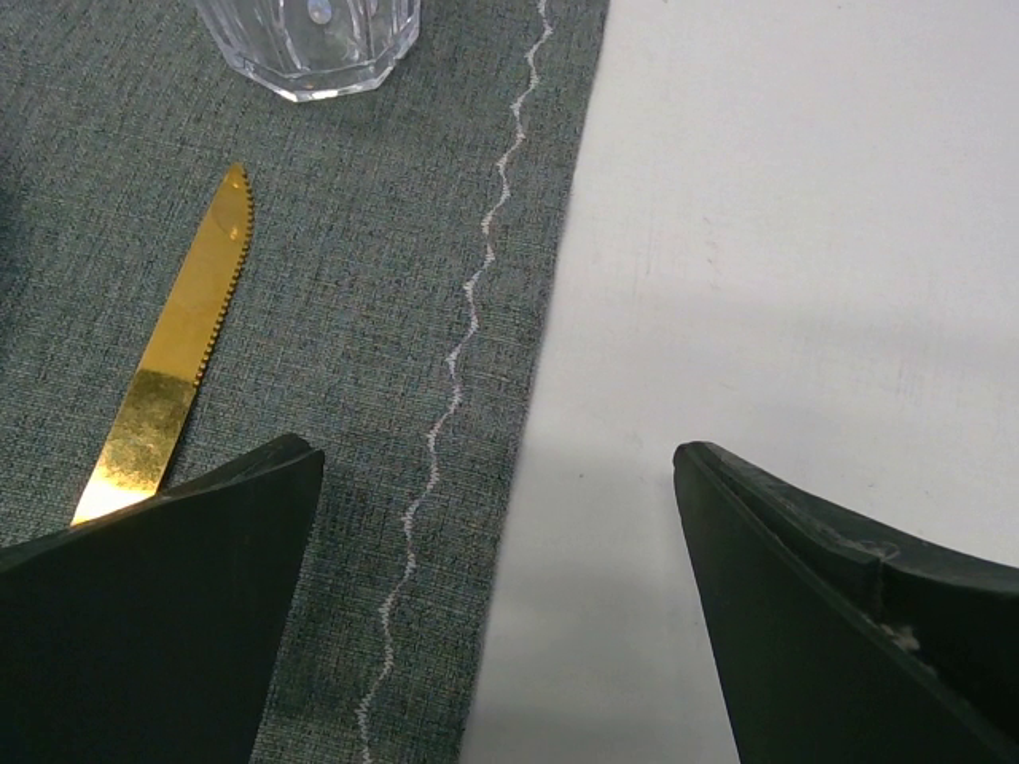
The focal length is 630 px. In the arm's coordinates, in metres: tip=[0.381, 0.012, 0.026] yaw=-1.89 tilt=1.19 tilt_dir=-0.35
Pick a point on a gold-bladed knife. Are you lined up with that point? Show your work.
Gold-bladed knife: pixel (150, 420)
Spot straight below the gripper: (490, 467)
Gap right in the image ≈ -0.089 m
Gap up in the image ≈ 0.011 m
Image right, in the arm's axes = (cos(yaw), sin(yaw)) = (cos(-1.89), sin(-1.89)) = (-0.314, -0.949)
Image up, in the arm's axes = (-sin(yaw), cos(yaw)) = (0.949, -0.314)
Move = gap right × image right + gap up × image up = -0.089 × (-0.314, -0.949) + 0.011 × (0.949, -0.314) = (0.038, 0.081) m
Target = tip + move = (0.381, 0.012) + (0.038, 0.081) = (0.419, 0.093) m
Length of the move = √(0.038² + 0.081²) = 0.089 m
Lined up (within 0.02 m)? 0.089 ≥ 0.02, so no
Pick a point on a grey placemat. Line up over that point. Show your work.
Grey placemat: pixel (124, 115)
Spot straight below the gripper: (490, 467)
Gap right in the image ≈ -0.113 m
Gap up in the image ≈ 0.105 m
Image right, in the arm's axes = (cos(yaw), sin(yaw)) = (cos(-1.89), sin(-1.89)) = (-0.314, -0.949)
Image up, in the arm's axes = (-sin(yaw), cos(yaw)) = (0.949, -0.314)
Move = gap right × image right + gap up × image up = -0.113 × (-0.314, -0.949) + 0.105 × (0.949, -0.314) = (0.135, 0.074) m
Target = tip + move = (0.381, 0.012) + (0.135, 0.074) = (0.516, 0.086) m
Length of the move = √(0.135² + 0.074²) = 0.154 m
Already lined up (within 0.02 m)? 0.154 ≥ 0.02, so no
